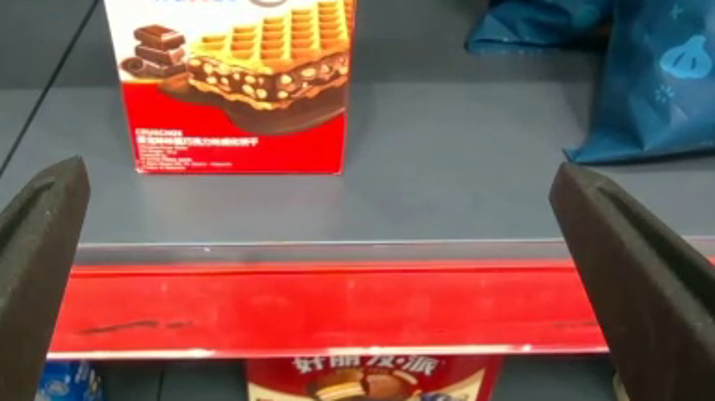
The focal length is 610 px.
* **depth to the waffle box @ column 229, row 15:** 254 mm
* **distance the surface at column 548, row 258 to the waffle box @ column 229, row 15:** 172 mm
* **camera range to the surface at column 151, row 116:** 276 mm
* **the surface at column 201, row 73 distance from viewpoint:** 268 mm
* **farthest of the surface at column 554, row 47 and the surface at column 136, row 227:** the surface at column 554, row 47
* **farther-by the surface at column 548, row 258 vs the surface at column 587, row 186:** 152 mm
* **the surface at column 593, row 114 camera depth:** 362 mm
